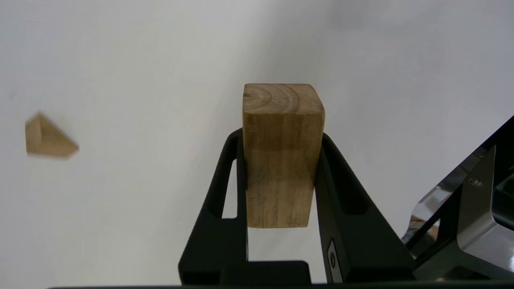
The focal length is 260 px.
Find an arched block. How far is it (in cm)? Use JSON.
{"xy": [281, 153], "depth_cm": 10.4}
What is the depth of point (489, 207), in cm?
28.9
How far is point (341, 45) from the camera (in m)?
0.206
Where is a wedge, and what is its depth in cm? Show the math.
Pixel: (47, 139)
Edge pixels: (34, 156), (59, 128)
Apparent size = √((59 - 34)² + (156 - 128)²) = 38 px
Physical size ≈ 3.4 cm
Depth = focal length · physical size / apparent size = 260 · 3.4 / 38 = 23.3 cm
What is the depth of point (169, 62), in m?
0.219
